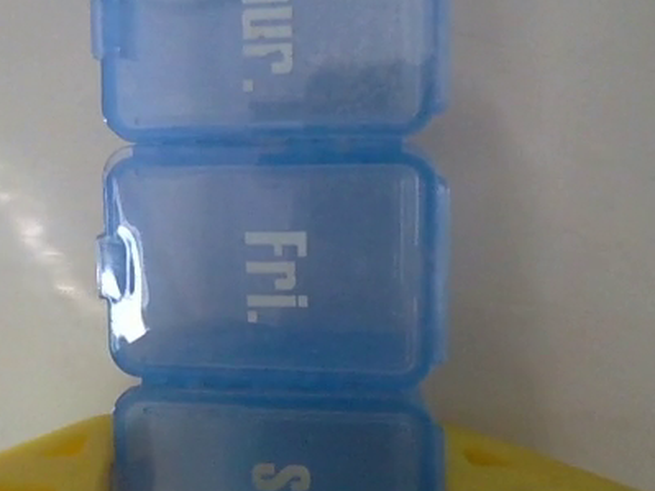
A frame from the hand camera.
> Given the wrist camera frame, should the end effector be moved up or down to point directly at the translucent blue pill box at x=261, y=9?
up
> how much further does the gripper need to advance to be level with the translucent blue pill box at x=261, y=9
Report lengths in cm. Number only.
0.8
